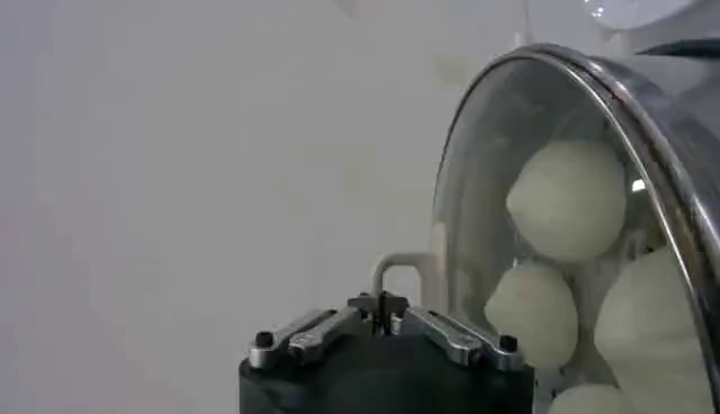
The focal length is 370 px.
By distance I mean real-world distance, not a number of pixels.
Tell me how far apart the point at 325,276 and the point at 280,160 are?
174 millimetres

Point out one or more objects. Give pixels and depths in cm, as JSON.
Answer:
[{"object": "buns", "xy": [565, 200], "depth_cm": 21.0}]

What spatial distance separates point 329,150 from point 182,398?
1.225ft

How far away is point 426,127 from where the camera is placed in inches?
21.28

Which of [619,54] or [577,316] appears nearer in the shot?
[577,316]

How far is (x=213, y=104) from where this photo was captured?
0.538 meters

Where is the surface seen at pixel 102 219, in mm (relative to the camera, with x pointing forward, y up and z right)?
(497, -16, -344)

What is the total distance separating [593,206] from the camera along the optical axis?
8.02 inches

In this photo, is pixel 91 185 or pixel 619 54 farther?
pixel 91 185

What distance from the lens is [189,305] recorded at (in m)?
0.482

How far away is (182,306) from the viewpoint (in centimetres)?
48.1

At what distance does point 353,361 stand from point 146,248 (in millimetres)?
463

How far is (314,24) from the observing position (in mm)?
568

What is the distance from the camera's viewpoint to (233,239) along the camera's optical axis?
1.643ft

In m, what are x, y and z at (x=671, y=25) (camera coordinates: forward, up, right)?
(0.339, 0.167, 0.288)

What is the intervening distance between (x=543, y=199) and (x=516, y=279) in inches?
2.81

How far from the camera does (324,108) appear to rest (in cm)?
54.2
